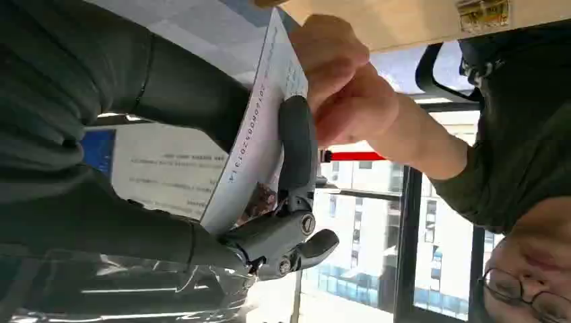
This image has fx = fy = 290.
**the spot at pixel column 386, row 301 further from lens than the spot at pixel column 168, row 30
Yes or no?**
yes

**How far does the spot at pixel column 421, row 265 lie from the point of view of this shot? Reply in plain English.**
The camera sees the spot at pixel column 421, row 265 at a depth of 2.89 m.

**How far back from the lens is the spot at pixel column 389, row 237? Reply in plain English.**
From the look of it, the spot at pixel column 389, row 237 is 3.10 m from the camera.

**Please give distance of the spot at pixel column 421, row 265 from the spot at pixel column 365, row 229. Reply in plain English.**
The distance separating the spot at pixel column 421, row 265 and the spot at pixel column 365, row 229 is roughly 0.66 m.

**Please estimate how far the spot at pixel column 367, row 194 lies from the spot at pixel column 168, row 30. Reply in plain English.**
The spot at pixel column 367, row 194 and the spot at pixel column 168, row 30 are 2.52 m apart.

